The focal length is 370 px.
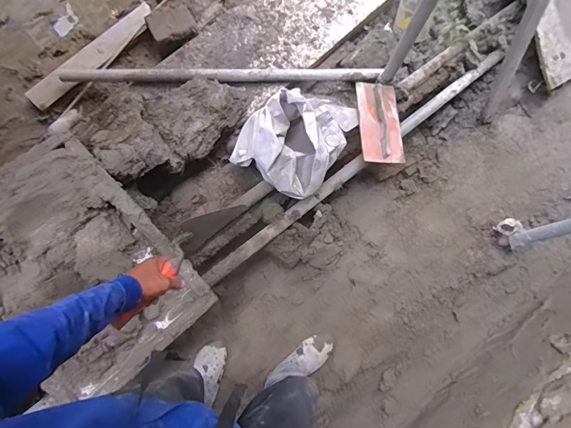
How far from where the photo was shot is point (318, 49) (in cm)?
164.2

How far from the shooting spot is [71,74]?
4.895 feet

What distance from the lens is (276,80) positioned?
5.172ft

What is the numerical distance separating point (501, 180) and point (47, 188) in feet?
5.585

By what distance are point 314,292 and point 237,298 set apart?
0.287m

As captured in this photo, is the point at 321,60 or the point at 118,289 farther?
the point at 321,60

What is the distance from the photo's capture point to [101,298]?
0.560 metres

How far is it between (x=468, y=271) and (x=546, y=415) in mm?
587

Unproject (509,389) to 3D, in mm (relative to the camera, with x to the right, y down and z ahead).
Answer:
(698, 549, 1151)

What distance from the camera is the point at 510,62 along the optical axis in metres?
1.307

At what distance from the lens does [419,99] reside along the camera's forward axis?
149.7 cm

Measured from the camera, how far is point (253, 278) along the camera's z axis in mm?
1378

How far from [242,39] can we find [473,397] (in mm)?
1656

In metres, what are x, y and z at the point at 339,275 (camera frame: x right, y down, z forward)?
(0.208, 0.234, 1.408)

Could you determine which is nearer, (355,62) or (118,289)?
(118,289)

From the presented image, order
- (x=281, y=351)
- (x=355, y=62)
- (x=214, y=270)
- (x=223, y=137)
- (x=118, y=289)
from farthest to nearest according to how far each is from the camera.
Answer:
(x=355, y=62) > (x=223, y=137) > (x=281, y=351) > (x=214, y=270) > (x=118, y=289)

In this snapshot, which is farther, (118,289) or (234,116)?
(234,116)

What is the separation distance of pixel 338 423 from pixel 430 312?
0.542 m

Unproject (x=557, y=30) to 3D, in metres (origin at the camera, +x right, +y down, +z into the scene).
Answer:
(1.132, -0.762, 1.534)

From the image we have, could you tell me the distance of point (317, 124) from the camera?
125.3 cm

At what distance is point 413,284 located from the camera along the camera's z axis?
1439mm

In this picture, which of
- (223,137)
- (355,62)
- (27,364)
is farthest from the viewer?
(355,62)

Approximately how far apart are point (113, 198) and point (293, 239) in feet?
1.969
